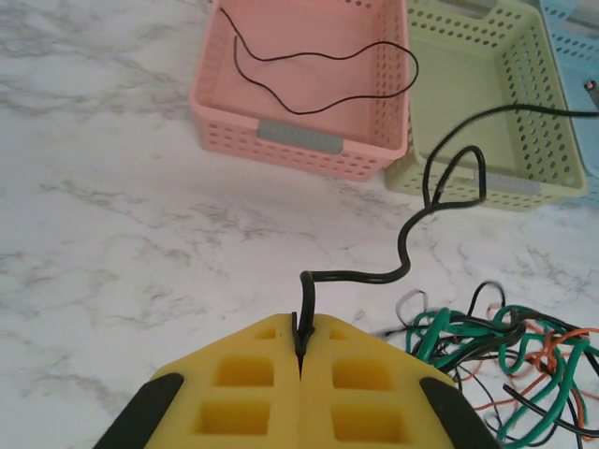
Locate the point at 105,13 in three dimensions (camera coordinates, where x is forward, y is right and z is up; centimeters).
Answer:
(43.1, -23.0, 25.1)

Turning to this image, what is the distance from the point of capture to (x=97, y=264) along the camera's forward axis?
0.33 meters

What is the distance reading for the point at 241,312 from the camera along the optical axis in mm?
345

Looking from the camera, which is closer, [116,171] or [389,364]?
[389,364]

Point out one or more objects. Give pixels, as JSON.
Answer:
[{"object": "black cable", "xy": [403, 245]}]

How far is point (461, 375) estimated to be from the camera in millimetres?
373

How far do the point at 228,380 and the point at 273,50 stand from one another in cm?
46.3

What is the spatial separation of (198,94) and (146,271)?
6.73 inches

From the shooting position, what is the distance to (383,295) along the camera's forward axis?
384mm

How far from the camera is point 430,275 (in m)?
0.41

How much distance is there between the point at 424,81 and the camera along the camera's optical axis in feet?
1.66

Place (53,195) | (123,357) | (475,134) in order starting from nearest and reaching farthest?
(123,357) → (53,195) → (475,134)

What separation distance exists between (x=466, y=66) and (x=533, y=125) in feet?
0.45

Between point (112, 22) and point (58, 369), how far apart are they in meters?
0.38

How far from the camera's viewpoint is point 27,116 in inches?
14.37

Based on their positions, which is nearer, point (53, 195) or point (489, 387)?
point (53, 195)

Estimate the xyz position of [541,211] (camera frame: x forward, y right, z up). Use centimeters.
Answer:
(47.7, 32.2, 1.6)

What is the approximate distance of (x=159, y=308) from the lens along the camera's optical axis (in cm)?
33.0
